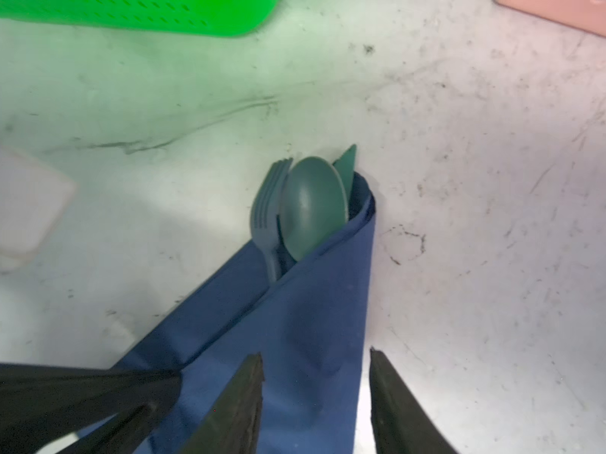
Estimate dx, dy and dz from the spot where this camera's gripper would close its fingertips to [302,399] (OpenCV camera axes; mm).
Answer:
(-3, 33, 35)

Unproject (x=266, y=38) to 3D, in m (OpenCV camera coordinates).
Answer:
(-0.022, -0.106, 0.152)

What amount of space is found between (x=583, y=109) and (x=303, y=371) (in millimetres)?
207

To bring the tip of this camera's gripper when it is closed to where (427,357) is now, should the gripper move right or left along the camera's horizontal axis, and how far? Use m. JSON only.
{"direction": "right", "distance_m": 0.065}

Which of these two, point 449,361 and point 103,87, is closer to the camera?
point 449,361

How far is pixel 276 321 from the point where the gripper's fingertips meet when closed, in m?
0.042

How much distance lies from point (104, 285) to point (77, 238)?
0.031 m

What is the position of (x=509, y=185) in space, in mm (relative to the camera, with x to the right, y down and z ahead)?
(116, -22, 139)

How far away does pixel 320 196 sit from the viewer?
0.421 feet

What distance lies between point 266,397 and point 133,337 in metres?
0.082

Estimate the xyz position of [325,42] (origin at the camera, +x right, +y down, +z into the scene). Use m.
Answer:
(0.014, -0.104, 0.149)

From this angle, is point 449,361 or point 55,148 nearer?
point 449,361

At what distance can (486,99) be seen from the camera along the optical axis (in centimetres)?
14.2

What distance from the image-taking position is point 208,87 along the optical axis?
0.153m

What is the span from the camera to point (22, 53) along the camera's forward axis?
163mm

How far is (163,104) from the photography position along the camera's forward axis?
0.155 m

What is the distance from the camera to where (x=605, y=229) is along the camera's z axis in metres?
0.134

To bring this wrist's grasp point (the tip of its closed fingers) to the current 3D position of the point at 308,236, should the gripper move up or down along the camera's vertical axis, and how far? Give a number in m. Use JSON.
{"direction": "up", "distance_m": 0.044}

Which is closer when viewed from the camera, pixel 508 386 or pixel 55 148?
pixel 508 386

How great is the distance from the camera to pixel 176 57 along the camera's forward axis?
0.509ft

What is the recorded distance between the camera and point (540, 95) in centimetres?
14.0

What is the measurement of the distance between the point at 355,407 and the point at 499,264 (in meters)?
0.106

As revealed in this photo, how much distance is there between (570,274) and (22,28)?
13.94 inches

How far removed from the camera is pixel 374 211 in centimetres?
13.4

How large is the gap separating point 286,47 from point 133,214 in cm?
12.9
